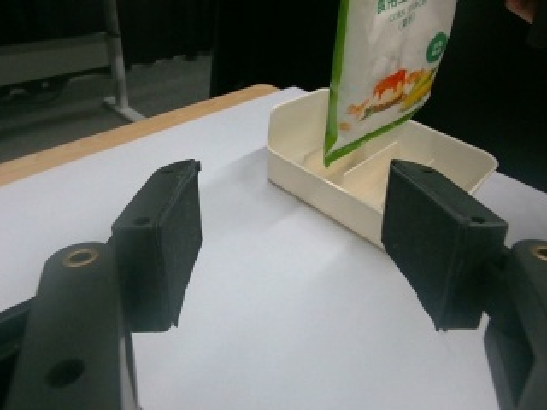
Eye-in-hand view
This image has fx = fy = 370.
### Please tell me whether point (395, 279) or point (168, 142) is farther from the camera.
point (168, 142)

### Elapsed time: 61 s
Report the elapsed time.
The elapsed time is 61 seconds.

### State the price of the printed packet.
Can't tell from the photo.

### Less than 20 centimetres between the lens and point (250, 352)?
no

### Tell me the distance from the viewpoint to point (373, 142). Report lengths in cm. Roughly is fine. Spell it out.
forty-nine centimetres

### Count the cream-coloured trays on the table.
There is one cream-coloured tray on the table.

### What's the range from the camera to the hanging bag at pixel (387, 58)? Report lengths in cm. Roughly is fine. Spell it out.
thirty centimetres

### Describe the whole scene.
Two dark gripper fingers reach over a white tabletop with a wooden edge. Beyond them, a white and green printed packet is held up over a cream-coloured open tray. The background is mostly dark, with a pale metal frame standing on the floor at the left.

